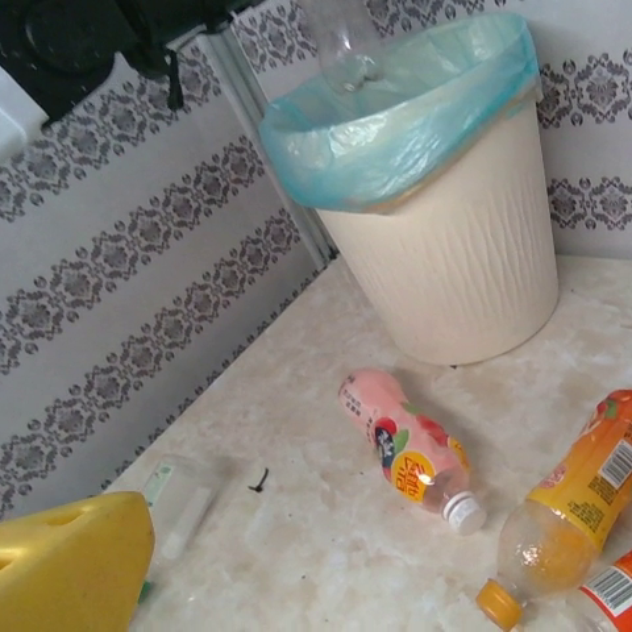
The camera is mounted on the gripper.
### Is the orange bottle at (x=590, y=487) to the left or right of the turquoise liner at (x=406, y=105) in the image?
right

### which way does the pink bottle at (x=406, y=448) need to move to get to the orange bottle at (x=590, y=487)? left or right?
right

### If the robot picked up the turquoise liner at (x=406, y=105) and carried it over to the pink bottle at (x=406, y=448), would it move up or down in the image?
down

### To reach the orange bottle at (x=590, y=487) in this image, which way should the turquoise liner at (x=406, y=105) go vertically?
down

